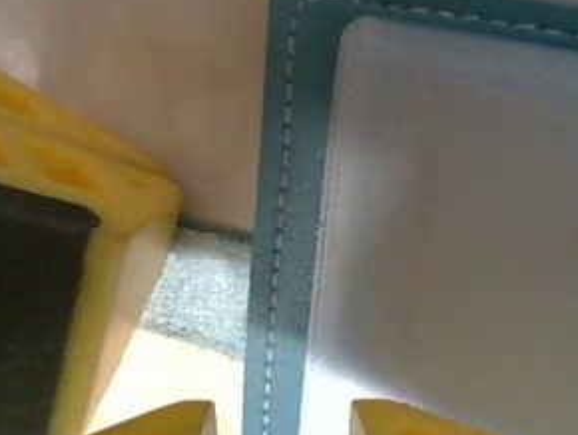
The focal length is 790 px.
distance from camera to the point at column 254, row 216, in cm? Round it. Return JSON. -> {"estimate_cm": 12}
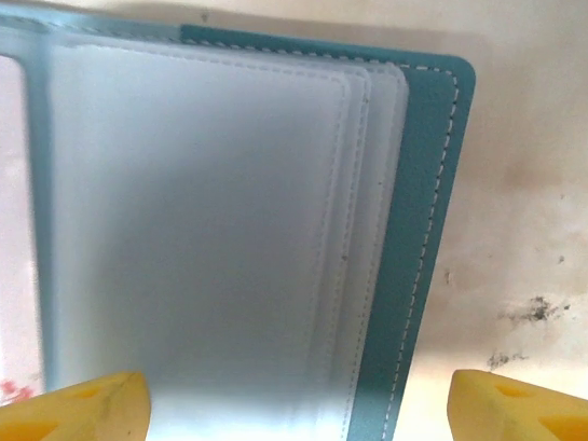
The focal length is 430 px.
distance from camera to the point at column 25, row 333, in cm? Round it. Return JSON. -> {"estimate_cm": 9}
